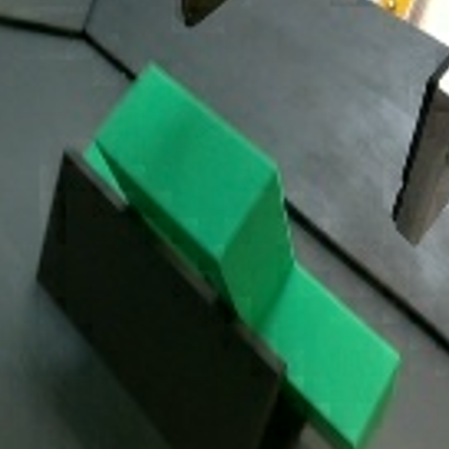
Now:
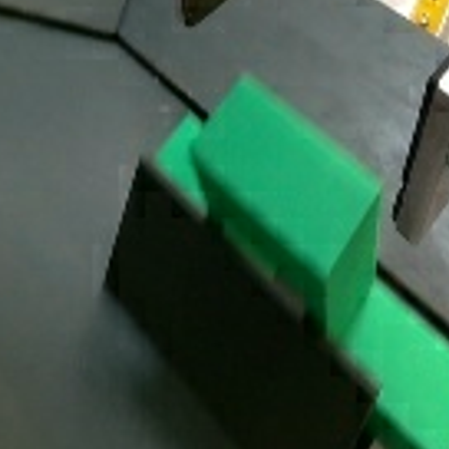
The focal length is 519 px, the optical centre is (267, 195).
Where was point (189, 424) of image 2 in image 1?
[110, 410]
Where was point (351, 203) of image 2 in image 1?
[247, 182]
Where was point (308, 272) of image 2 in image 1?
[205, 253]
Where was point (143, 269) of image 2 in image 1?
[70, 259]
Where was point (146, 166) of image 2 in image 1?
[73, 157]
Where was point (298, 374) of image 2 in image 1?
[210, 356]
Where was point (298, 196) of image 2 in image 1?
[196, 178]
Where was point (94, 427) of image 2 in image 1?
[4, 416]
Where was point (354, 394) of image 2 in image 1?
[261, 373]
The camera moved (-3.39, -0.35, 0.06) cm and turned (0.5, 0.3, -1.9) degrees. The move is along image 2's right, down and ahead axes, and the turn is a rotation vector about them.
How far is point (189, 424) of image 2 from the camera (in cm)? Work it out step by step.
In image 1: (110, 410)
Lens distortion: small, but non-square pixels can throw off triangulation
Estimated depth ≈ 19.5 cm
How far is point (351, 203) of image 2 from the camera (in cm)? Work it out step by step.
In image 1: (247, 182)
Lens distortion: small
With the camera's turn undone = (247, 182) rotated by (-0.5, -0.3, 1.9) degrees = (245, 186)
Disparity in x = 245 - 351 = -106 px
Pixels from centre = 245 - 267 = -22 px
Depth = (focal length × move right - pixels from centre × move ahead) / disparity = (519 × (-3.39) - (-22) × 0.06) / (-106) = (-1759.41 - (-1.32)) / (-106) = -1758.09 / (-106) = 16.6 cm
